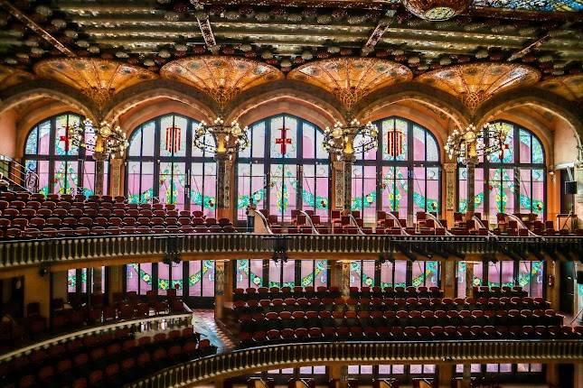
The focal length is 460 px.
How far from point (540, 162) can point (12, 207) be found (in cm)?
1992

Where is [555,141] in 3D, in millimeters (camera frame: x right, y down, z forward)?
(11222, -2248, 19453)

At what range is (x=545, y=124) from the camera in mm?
19516

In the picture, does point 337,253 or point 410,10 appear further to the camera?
point 337,253

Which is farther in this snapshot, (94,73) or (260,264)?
(260,264)

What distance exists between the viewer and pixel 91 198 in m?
14.8

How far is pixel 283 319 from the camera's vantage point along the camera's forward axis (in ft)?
47.7

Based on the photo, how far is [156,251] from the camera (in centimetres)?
1312

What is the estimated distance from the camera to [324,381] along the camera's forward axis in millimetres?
17094

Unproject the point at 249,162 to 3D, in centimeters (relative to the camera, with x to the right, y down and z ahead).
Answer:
(-177, -130, 1906)

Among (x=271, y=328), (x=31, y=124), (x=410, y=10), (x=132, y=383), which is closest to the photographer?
(x=410, y=10)

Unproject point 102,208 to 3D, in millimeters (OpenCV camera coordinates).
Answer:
(-5790, 457, 14023)

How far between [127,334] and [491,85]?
14.5 metres

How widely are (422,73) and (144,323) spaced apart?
1211 cm

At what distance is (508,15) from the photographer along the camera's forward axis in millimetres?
11297

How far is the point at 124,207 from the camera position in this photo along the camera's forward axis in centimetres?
1492

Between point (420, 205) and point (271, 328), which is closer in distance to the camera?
point (271, 328)

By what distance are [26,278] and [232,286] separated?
25.0ft

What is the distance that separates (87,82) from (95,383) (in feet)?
33.4

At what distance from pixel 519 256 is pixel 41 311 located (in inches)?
572

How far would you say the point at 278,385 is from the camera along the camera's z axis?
1689 cm

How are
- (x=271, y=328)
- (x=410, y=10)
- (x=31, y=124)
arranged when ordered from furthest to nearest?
(x=31, y=124)
(x=271, y=328)
(x=410, y=10)

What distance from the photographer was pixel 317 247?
14430mm
